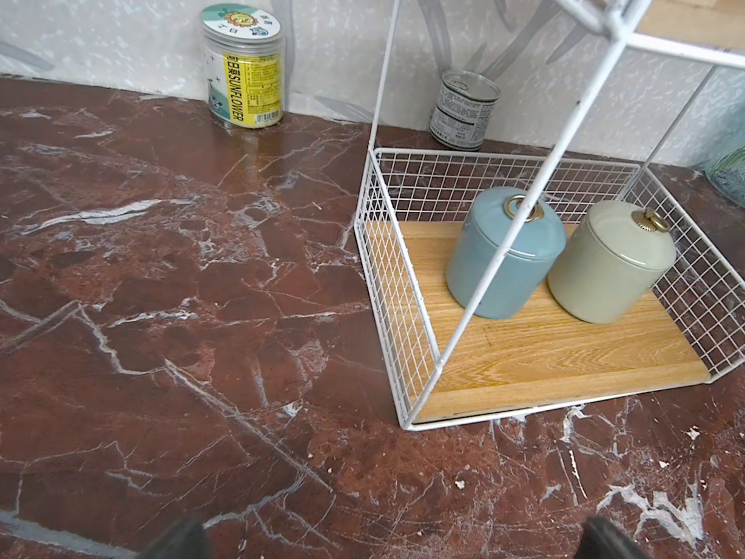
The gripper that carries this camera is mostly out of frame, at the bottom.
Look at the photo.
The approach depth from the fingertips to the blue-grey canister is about two hundred fifteen millimetres.
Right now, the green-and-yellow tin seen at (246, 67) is four hundred thirty-nine millimetres from the gripper tips.
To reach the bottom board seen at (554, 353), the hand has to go right.
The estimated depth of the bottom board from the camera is three hundred forty-five millimetres.
